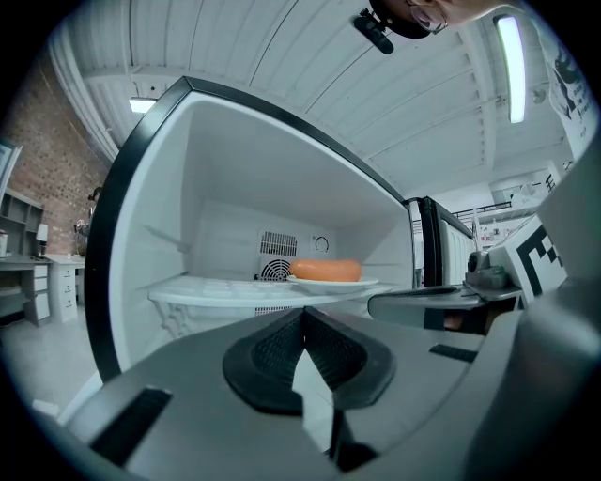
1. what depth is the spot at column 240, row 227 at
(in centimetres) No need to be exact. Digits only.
27
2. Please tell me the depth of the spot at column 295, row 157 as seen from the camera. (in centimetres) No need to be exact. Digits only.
14
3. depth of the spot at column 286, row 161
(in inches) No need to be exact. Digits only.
6
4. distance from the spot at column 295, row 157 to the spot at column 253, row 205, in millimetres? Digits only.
148
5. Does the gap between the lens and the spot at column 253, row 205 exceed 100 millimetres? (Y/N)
Y.
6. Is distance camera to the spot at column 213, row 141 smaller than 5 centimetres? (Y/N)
N.
